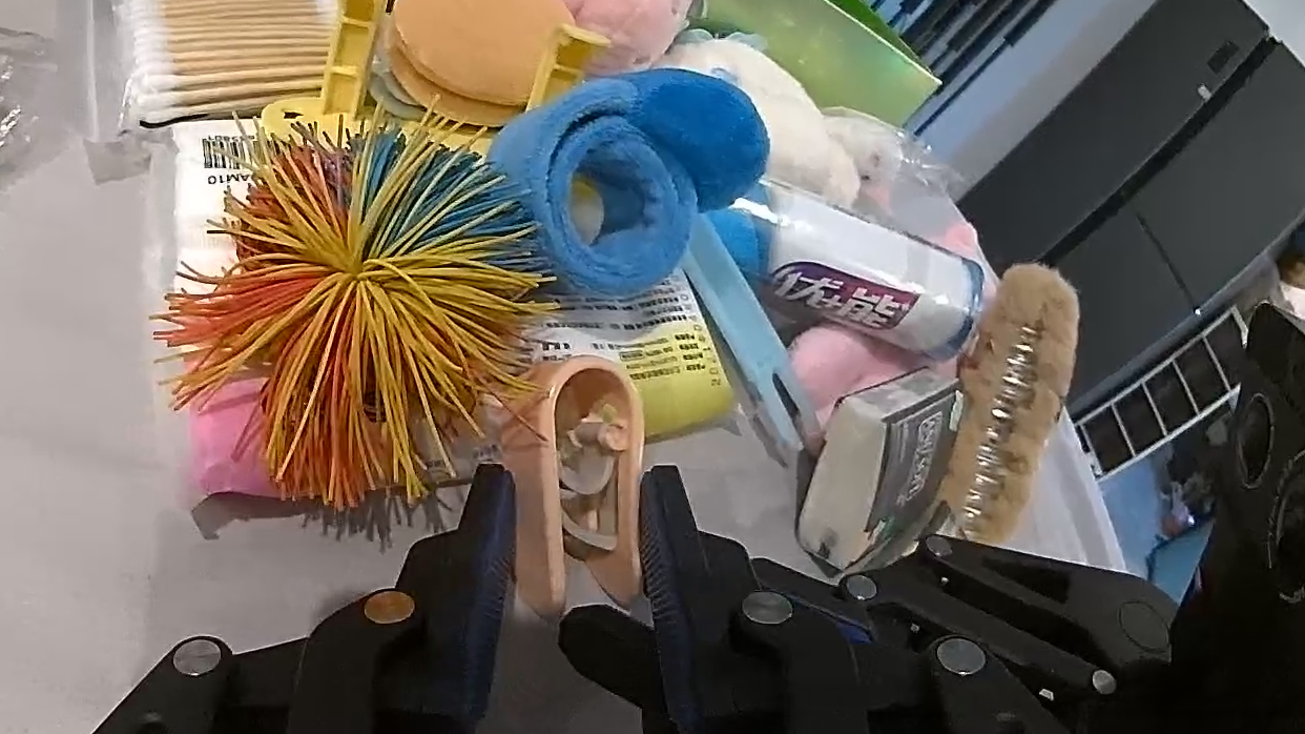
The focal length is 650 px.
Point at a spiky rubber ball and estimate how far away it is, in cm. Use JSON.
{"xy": [366, 284], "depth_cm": 9.8}
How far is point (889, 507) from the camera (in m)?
0.154
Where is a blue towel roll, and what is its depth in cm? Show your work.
Location: (628, 189)
Opposite edges: (587, 80), (687, 247)
Span in pixels = √((687 − 587)² + (247 − 80)²) = 195 px
Physical span ≈ 4.2 cm
Distance from the camera = focal length × physical span / span in pixels = 650 × 4.2 / 195 = 14.0 cm
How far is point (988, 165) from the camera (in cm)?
206.2
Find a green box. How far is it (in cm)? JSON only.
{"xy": [779, 17], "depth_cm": 25.4}
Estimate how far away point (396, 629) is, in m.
0.074
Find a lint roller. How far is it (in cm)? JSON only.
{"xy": [870, 273], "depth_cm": 17.6}
